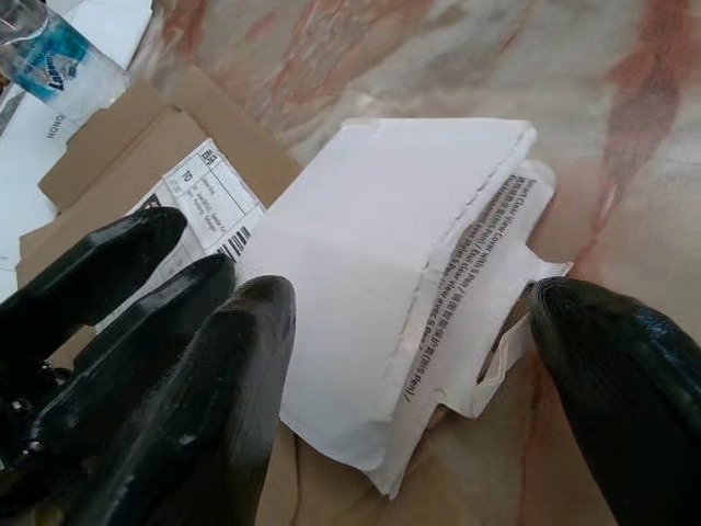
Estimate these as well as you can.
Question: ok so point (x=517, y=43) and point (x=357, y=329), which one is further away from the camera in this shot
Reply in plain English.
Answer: Point (x=517, y=43), it's more distant.

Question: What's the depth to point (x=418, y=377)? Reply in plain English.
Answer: About 11.6 cm from the camera.

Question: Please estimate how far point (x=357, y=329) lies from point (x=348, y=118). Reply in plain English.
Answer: 11.2 cm

